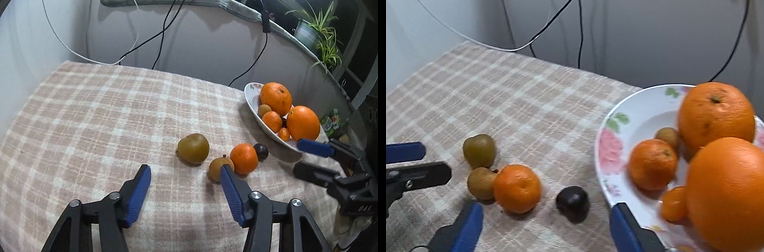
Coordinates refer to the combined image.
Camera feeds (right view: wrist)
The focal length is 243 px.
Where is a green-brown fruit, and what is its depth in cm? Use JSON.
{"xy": [479, 151], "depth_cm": 21.2}
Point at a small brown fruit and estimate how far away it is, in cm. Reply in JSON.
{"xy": [669, 137], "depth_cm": 17.5}
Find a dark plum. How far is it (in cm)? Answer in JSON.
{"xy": [573, 204], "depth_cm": 16.9}
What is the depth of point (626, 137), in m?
0.20
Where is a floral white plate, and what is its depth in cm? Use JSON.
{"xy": [612, 131], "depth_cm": 19.2}
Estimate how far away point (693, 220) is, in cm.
11.9
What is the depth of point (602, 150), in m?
0.18
